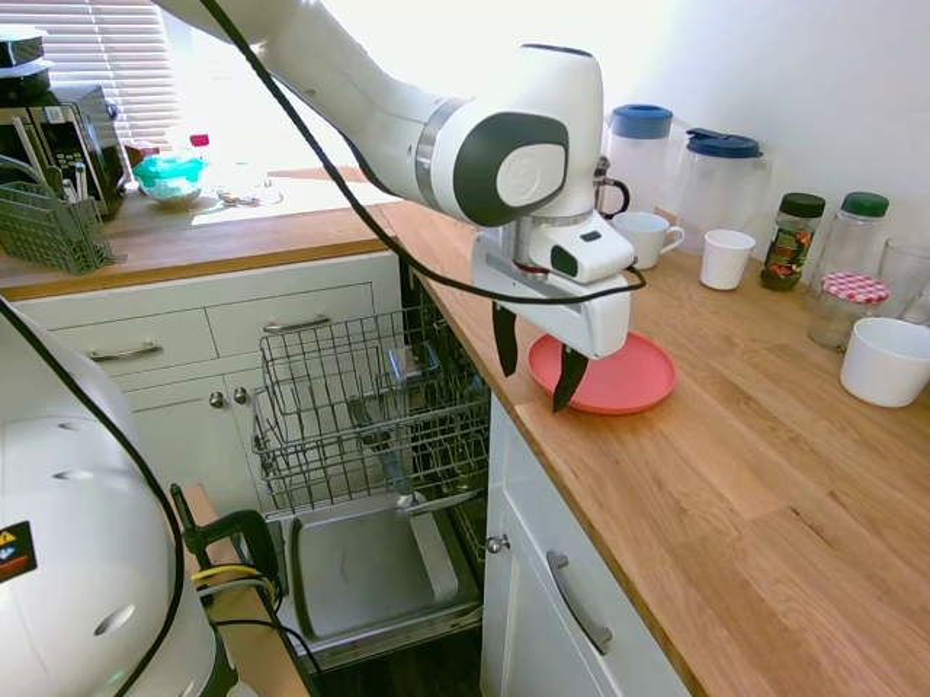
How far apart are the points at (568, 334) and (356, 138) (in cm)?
25.9
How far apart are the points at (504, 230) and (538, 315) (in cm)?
9.6
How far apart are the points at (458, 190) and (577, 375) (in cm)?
25.6
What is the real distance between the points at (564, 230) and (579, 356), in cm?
13.2
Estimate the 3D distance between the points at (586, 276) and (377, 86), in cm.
23.0
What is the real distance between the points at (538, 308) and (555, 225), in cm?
9.7
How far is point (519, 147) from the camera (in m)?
0.399
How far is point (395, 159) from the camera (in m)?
0.454
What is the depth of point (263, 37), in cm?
29.2
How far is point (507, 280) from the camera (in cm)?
59.0
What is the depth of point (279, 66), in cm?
37.2
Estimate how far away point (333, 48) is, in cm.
40.2
